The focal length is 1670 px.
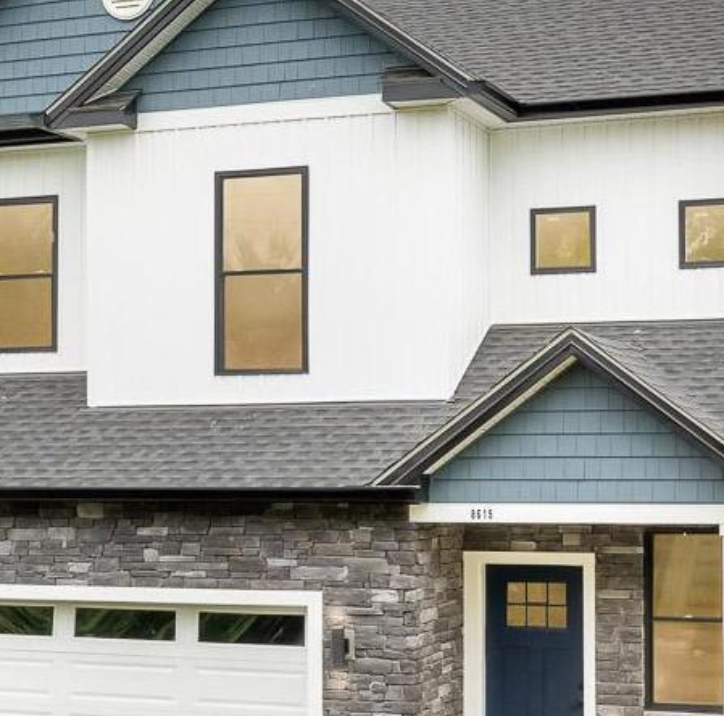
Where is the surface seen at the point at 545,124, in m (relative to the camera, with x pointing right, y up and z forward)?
(1.54, 1.95, 13.95)

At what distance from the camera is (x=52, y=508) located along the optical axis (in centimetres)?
1338

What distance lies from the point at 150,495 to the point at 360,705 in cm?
222

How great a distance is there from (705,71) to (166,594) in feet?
19.8

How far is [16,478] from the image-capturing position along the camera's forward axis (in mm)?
13307

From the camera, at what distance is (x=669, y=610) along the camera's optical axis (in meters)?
12.9

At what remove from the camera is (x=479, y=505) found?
12.0 meters

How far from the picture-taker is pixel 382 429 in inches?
508

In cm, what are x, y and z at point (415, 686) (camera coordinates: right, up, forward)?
(38, -236, 1213)

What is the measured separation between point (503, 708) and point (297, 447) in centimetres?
264

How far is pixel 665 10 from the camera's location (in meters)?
14.9

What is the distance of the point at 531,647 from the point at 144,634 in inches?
120

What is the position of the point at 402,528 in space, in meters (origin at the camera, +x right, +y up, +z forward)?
(0.29, -1.23, 12.18)

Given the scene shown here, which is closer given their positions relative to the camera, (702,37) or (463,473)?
(463,473)

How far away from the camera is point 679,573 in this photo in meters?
12.9

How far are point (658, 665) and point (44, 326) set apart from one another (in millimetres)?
6195

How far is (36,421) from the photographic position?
14246 mm

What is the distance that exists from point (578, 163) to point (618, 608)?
12.1ft

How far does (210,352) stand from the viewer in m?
13.9
